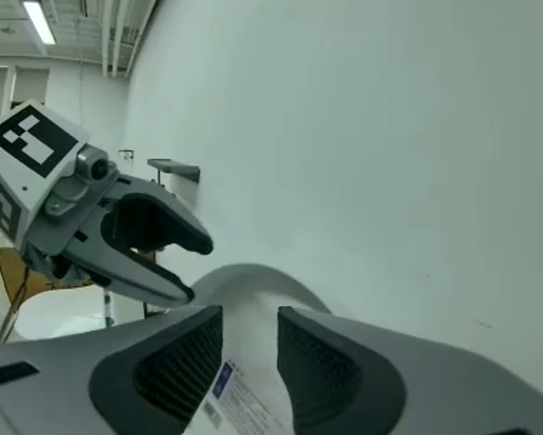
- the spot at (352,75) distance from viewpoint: 0.231 m
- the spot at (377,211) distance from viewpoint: 0.226 m
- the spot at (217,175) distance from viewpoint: 0.488 m
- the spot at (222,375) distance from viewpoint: 0.285 m
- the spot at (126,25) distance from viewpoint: 1.654 m
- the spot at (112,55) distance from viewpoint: 2.407 m
